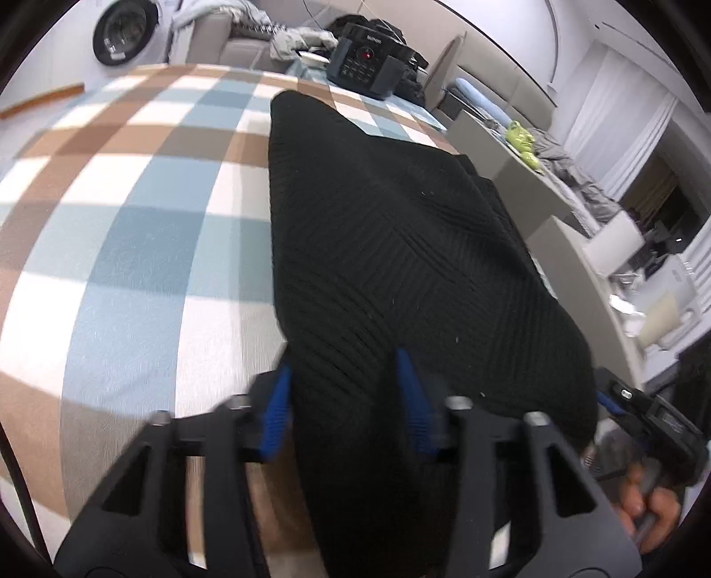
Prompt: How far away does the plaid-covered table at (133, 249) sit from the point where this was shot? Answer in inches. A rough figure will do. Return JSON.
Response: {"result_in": 5}

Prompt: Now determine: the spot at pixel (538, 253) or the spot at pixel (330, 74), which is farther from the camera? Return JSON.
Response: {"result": "spot at pixel (330, 74)"}

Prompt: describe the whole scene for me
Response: A black ribbed garment is draped over a table with a checked cloth in blue, brown and white, with black gripper jaws in front of it. A black device sits at the far end of the table, and a front-loading machine with a round door is at the back left. Along the right are a counter or ledge with assorted items and pale curtains, and a hand is visible at the lower right.

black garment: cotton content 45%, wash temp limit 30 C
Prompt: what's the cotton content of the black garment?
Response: 45%

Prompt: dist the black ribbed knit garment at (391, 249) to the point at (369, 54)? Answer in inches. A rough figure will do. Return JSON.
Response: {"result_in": 34}

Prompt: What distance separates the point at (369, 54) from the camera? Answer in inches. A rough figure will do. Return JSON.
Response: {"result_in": 26}

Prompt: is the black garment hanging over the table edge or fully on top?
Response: It's partly on the table, with part of it hanging over the edge.

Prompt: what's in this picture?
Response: A wrist or gripper camera view of a black ribbed garment lying on a checked tablecloth in a cluttered room.

